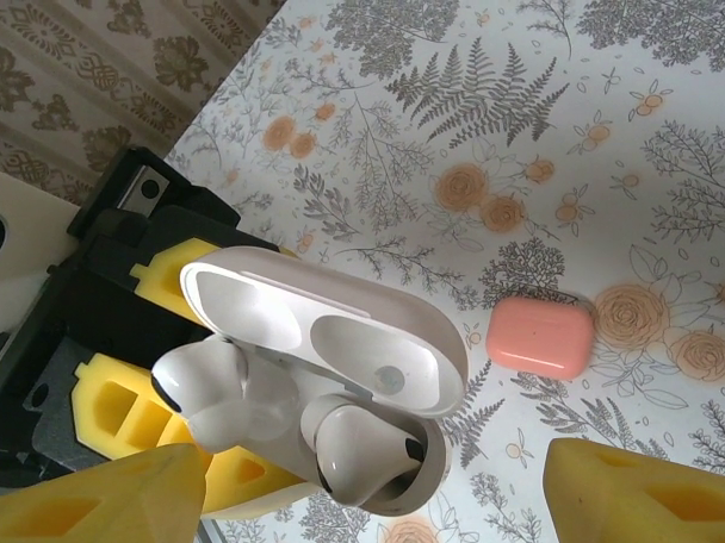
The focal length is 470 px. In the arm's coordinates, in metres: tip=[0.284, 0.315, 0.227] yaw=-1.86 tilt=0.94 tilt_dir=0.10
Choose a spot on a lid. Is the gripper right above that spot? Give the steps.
Lid: pixel (299, 306)
Spot straight below the gripper: (374, 462)
Gap right in the picture ≈ -0.003 m
Gap up in the picture ≈ 0.026 m
Picture right, in the arm's axes = (cos(yaw), sin(yaw)) = (cos(-1.86), sin(-1.86)) = (-0.285, -0.958)
Picture up, in the arm's axes = (-sin(yaw), cos(yaw)) = (0.958, -0.285)
Move = gap right × picture right + gap up × picture up = -0.003 × (-0.285, -0.958) + 0.026 × (0.958, -0.285) = (0.026, -0.005) m
New position = tip + move = (0.284, 0.315) + (0.026, -0.005) = (0.310, 0.310) m
Distance to move = √(0.026² + (-0.005)²) = 0.026 m
Lined up (within 0.02 m)? 0.026 ≥ 0.02, so no
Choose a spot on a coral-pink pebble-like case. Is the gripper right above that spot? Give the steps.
Coral-pink pebble-like case: pixel (540, 338)
Spot straight below the gripper: (374, 462)
Gap right in the picture ≈ 0.014 m
Gap up in the picture ≈ 0.073 m
Picture right, in the arm's axes = (cos(yaw), sin(yaw)) = (cos(-1.86), sin(-1.86)) = (-0.285, -0.958)
Picture up, in the arm's axes = (-sin(yaw), cos(yaw)) = (0.958, -0.285)
Move = gap right × picture right + gap up × picture up = 0.014 × (-0.285, -0.958) + 0.073 × (0.958, -0.285) = (0.066, -0.034) m
New position = tip + move = (0.284, 0.315) + (0.066, -0.034) = (0.350, 0.281) m
Distance to move = √(0.066² + (-0.034)²) = 0.074 m
Lined up (within 0.02 m)? 0.074 ≥ 0.02, so no
